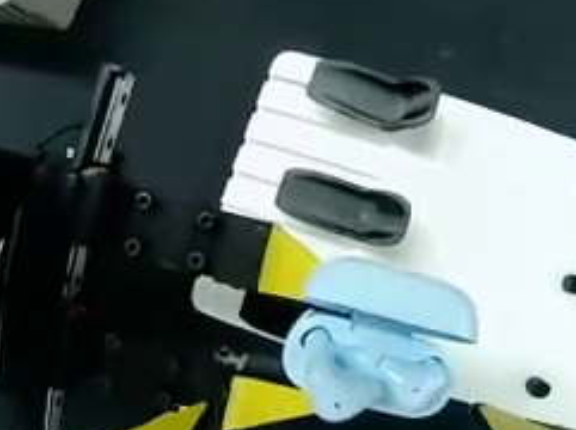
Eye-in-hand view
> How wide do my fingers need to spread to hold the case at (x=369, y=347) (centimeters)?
4.4
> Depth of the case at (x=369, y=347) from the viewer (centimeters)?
13.3
